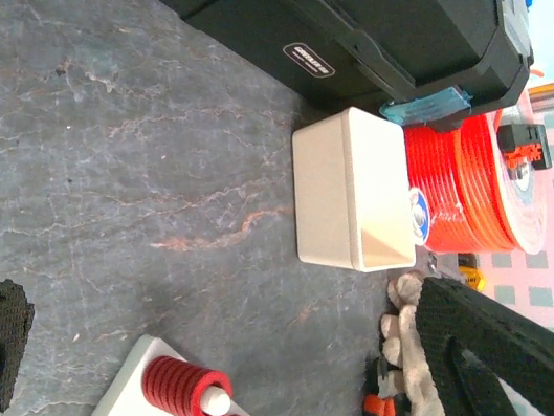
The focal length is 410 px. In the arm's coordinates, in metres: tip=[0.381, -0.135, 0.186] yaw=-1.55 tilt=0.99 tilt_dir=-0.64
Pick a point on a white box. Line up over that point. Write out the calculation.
White box: at (350, 161)
Spot straight below the gripper: (7, 304)
Error right in the image ~ 0.245 m
Error up in the image ~ 0.116 m
Image right, in the arm's axes = (cos(yaw), sin(yaw)) = (cos(-1.55), sin(-1.55)) = (0.021, -1.000)
Image up, in the arm's axes = (-sin(yaw), cos(yaw)) = (1.000, 0.021)
Move = error right * image right + error up * image up = 0.245 * (0.021, -1.000) + 0.116 * (1.000, 0.021) = (0.121, -0.243) m
New position = tip + move = (0.381, -0.135) + (0.121, -0.243) = (0.502, -0.378) m
Length of the move = sqrt(0.121**2 + (-0.243)**2) = 0.271 m
Lined up before moving (within 0.02 m)? 0.271 >= 0.02, so no
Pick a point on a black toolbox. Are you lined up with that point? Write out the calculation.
Black toolbox: at (388, 14)
Spot straight below the gripper: (7, 304)
Error right in the image ~ 0.196 m
Error up in the image ~ 0.204 m
Image right, in the arm's axes = (cos(yaw), sin(yaw)) = (cos(-1.55), sin(-1.55)) = (0.021, -1.000)
Image up, in the arm's axes = (-sin(yaw), cos(yaw)) = (1.000, 0.021)
Move = error right * image right + error up * image up = 0.196 * (0.021, -1.000) + 0.204 * (1.000, 0.021) = (0.208, -0.192) m
New position = tip + move = (0.381, -0.135) + (0.208, -0.192) = (0.589, -0.327) m
Length of the move = sqrt(0.208**2 + (-0.192)**2) = 0.283 m
Lined up (within 0.02 m)? 0.283 >= 0.02, so no
